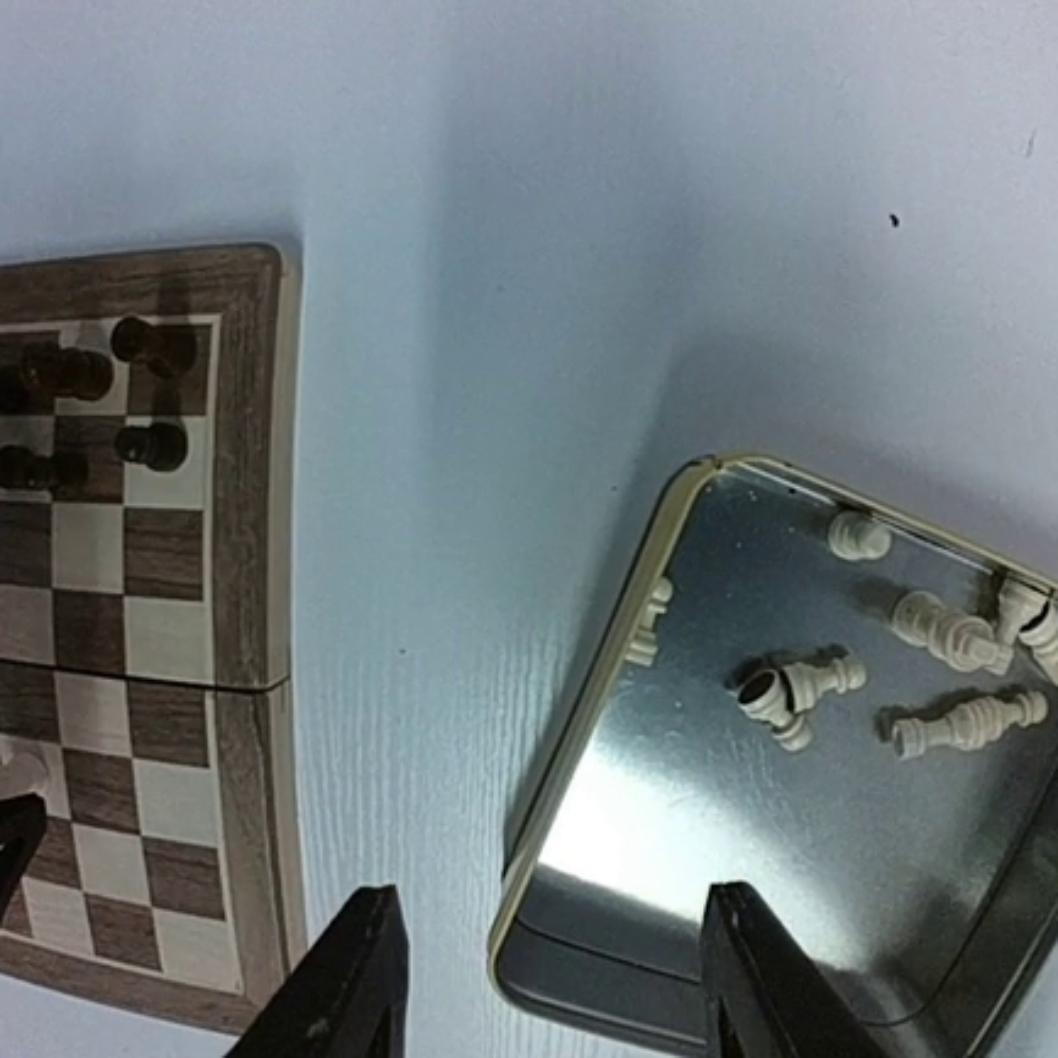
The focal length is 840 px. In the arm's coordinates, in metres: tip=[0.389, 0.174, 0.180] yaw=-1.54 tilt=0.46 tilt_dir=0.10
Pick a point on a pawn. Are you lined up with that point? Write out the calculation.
Pawn: pixel (155, 445)
Where the gripper would land: (571, 649)
Gap right in the image ≈ -0.125 m
Gap up in the image ≈ 0.068 m
Image right, in the arm's axes = (cos(yaw), sin(yaw)) = (cos(-1.54), sin(-1.54)) = (0.031, -1.000)
Image up, in the arm's axes = (-sin(yaw), cos(yaw)) = (1.000, 0.031)
Move = gap right * image right + gap up * image up = -0.125 * (0.031, -1.000) + 0.068 * (1.000, 0.031) = (0.064, 0.127) m
New position = tip + move = (0.389, 0.174) + (0.064, 0.127) = (0.453, 0.301) m
Distance to move = sqrt(0.064^2 + 0.127^2) = 0.142 m
Lined up (within 0.02 m)? 0.142 >= 0.02, so no
